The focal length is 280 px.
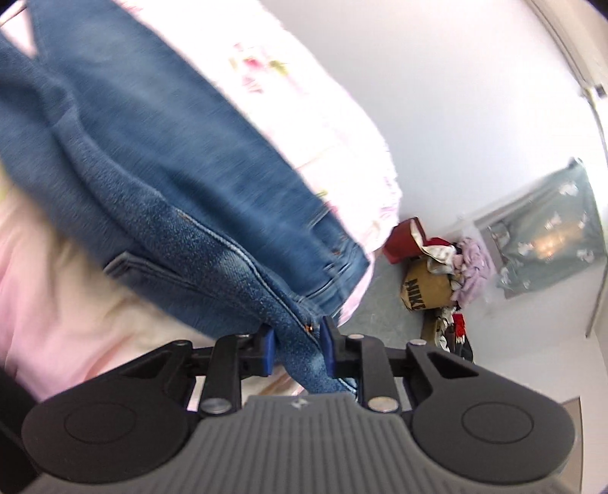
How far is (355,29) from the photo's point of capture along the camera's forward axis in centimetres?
134.4

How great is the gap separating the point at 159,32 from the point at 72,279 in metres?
0.480

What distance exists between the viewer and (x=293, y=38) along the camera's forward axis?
72.6cm

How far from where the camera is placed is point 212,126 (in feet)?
1.136

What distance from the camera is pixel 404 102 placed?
152.1cm

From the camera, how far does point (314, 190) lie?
1.496ft

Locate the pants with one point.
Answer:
(171, 198)

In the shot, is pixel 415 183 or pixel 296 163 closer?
pixel 296 163

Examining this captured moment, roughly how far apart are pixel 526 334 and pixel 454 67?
2.256 metres

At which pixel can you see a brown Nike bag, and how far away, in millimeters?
[422, 289], 1832 millimeters

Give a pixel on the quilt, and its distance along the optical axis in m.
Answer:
(68, 327), 0.165 m

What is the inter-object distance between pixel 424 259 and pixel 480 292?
20.90 inches

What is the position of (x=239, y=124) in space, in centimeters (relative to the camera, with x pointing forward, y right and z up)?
(38.5, -9.4, 19.8)

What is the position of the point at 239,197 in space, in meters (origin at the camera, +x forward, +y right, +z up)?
(0.324, -0.073, 0.070)

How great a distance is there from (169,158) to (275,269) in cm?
17.4

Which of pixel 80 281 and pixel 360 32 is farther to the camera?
pixel 360 32

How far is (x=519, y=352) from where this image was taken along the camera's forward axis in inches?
78.81

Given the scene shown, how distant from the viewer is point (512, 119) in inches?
49.88

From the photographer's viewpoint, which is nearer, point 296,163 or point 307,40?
point 296,163

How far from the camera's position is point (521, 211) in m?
1.567
